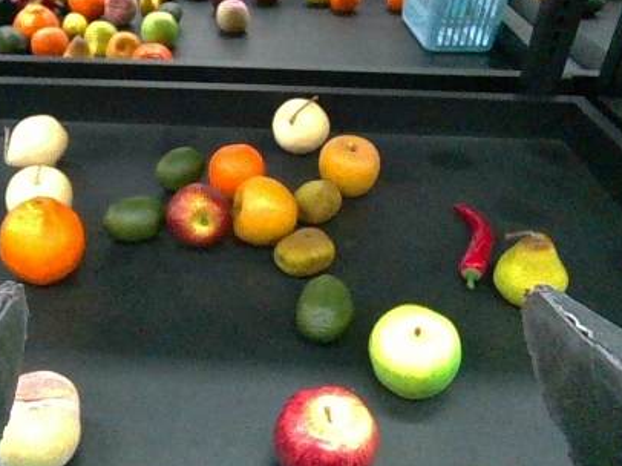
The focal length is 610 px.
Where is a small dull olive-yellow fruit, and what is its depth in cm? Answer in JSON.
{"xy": [317, 201], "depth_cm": 79.3}
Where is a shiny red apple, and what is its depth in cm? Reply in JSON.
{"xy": [195, 213], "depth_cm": 73.1}
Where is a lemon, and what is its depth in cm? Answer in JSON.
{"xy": [262, 210], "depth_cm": 73.4}
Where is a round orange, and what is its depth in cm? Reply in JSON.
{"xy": [233, 166], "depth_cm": 82.3}
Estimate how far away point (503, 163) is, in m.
0.92
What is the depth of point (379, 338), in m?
0.58
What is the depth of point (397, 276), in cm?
71.3
